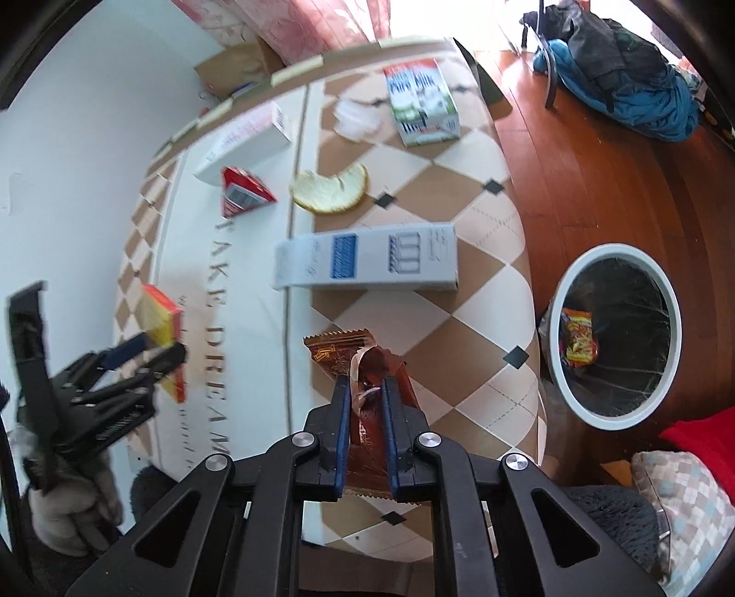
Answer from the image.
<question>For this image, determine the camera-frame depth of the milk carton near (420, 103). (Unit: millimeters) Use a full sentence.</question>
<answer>The milk carton near (420, 103) has a depth from the camera of 170 mm.</answer>
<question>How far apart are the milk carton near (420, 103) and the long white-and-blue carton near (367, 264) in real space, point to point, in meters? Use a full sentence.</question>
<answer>distance from the milk carton near (420, 103) to the long white-and-blue carton near (367, 264) is roughly 0.137 m</answer>
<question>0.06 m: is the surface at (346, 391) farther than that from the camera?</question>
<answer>Yes</answer>
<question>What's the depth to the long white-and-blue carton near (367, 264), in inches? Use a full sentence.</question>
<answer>The camera sees the long white-and-blue carton near (367, 264) at a depth of 6.5 in.</answer>
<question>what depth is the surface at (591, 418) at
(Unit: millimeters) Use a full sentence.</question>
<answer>The surface at (591, 418) has a depth from the camera of 257 mm.</answer>
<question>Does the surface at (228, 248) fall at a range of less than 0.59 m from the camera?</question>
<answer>Yes</answer>
